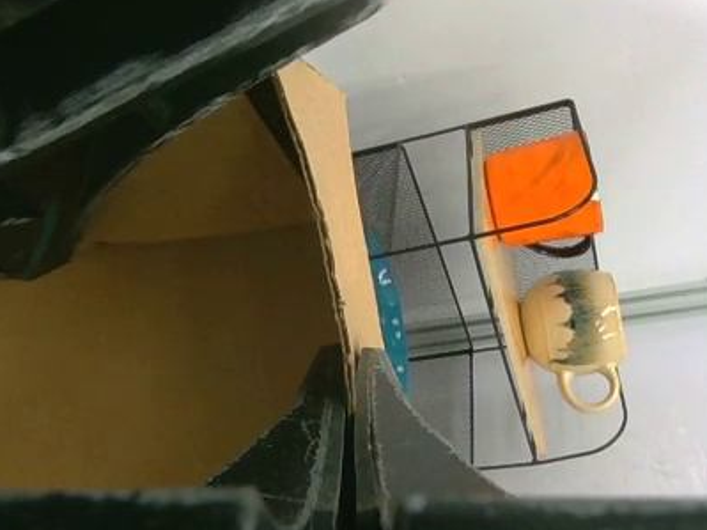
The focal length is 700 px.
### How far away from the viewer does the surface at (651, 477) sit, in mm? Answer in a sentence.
The surface at (651, 477) lies at roughly 687 mm from the camera.

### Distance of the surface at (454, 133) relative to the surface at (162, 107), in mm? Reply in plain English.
Straight-line distance, the surface at (162, 107) to the surface at (454, 133): 550 mm.

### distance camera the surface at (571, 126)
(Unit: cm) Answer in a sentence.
From the lens, the surface at (571, 126) is about 59 cm away.

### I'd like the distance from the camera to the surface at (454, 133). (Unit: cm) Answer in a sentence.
The estimated depth of the surface at (454, 133) from the camera is 63 cm.

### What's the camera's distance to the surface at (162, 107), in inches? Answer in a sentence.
From the viewpoint of this photo, the surface at (162, 107) is 4 in away.

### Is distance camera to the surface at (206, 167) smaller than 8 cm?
no

